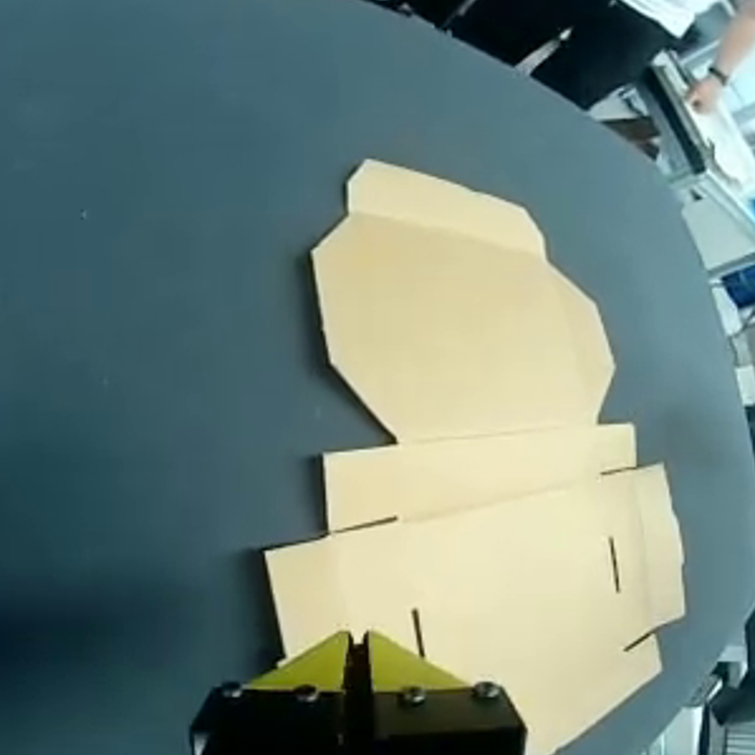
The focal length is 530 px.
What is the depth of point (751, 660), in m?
0.97
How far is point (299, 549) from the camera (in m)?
0.23
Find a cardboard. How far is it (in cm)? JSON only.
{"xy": [438, 475], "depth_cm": 28.7}
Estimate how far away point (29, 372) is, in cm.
18.7
